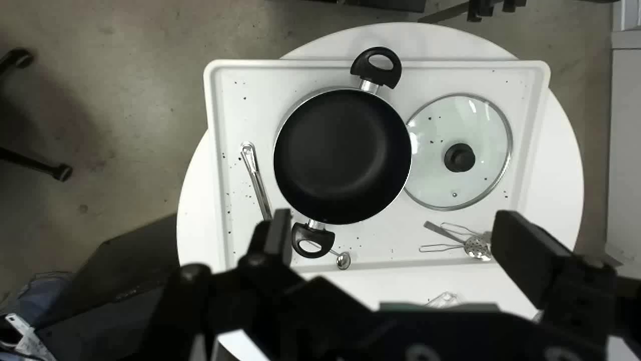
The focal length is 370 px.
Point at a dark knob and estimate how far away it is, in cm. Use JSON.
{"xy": [459, 159], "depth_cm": 73.6}
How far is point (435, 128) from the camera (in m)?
0.742
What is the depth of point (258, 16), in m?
1.356
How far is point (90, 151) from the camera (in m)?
1.474
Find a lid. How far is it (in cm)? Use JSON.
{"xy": [459, 131], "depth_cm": 74.8}
